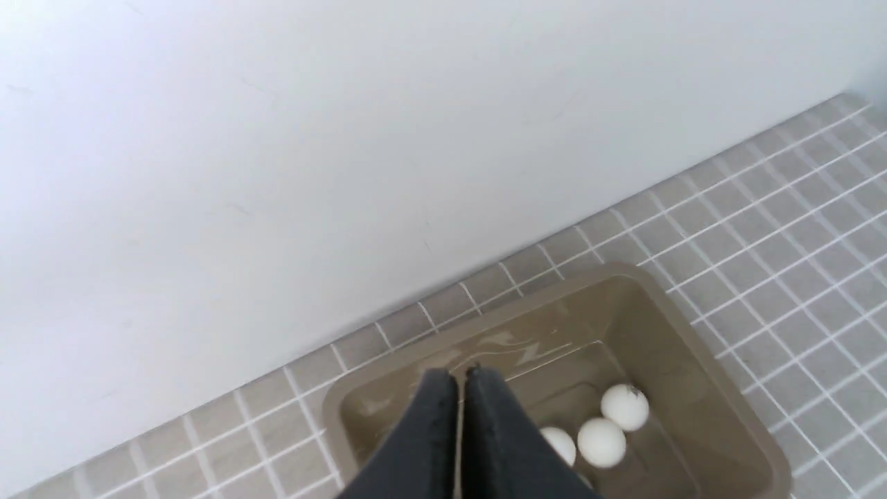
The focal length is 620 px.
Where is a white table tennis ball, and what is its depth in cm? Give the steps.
Position in the image: (601, 437)
Edge pixels: (585, 459), (618, 427)
Span in the image = √((618 − 585)² + (459 − 427)²) = 46 px
Actual span ≈ 3.8 cm
Distance from the camera = focal length × actual span ÷ span in the image = 620 × 3.8 ÷ 46 = 51.2 cm
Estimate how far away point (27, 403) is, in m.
0.44
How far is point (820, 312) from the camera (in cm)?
62.4
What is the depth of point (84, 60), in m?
0.26
